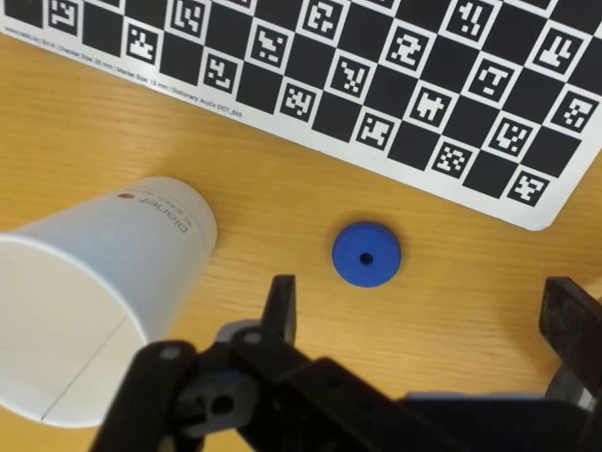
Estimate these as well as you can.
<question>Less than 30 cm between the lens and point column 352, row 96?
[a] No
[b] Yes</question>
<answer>b</answer>
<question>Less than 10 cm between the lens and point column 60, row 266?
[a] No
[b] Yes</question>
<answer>a</answer>
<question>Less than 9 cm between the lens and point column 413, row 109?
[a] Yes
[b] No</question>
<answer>b</answer>
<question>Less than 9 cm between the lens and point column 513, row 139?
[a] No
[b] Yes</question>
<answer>a</answer>
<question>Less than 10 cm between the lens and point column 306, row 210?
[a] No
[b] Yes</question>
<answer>a</answer>
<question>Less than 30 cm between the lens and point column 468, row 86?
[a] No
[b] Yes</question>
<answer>b</answer>
